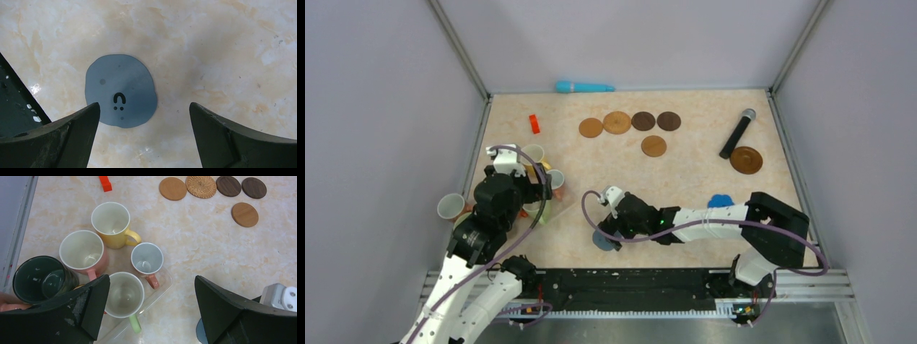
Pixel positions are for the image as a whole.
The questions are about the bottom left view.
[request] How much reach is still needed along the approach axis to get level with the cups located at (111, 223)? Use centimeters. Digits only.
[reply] 24.5
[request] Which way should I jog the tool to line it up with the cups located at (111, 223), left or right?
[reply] left
